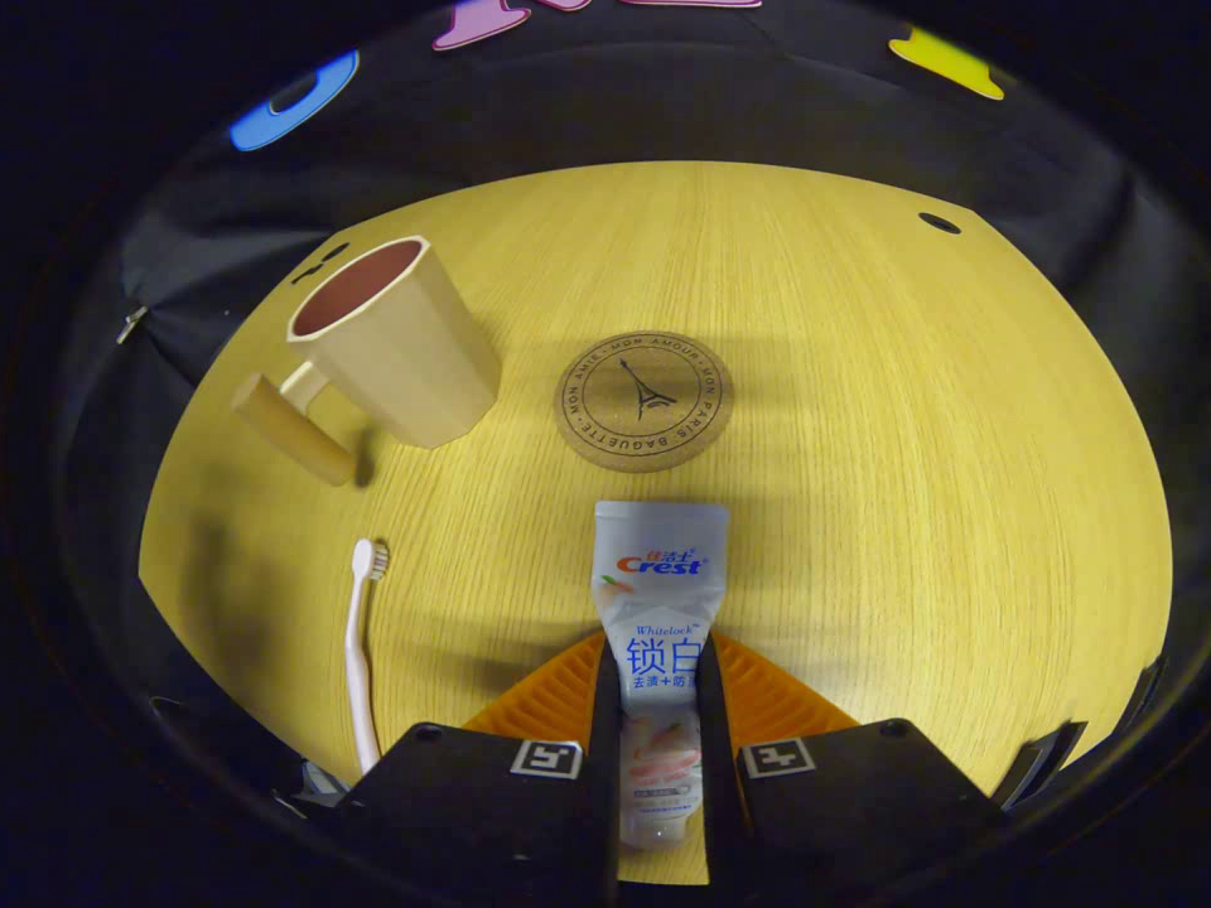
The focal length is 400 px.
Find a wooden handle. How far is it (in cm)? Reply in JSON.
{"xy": [308, 449], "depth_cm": 14.2}
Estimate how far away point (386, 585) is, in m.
0.165
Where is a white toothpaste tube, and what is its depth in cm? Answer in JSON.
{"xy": [661, 540], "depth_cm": 13.7}
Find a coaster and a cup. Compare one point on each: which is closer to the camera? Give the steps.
Coaster: at (645, 389), depth ~ 20.5 cm
Cup: at (392, 344), depth ~ 12.8 cm
Compare the depths: 12.8 < 20.5
Closer to the camera: cup
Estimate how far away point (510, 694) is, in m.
0.095
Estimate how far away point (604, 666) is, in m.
0.114
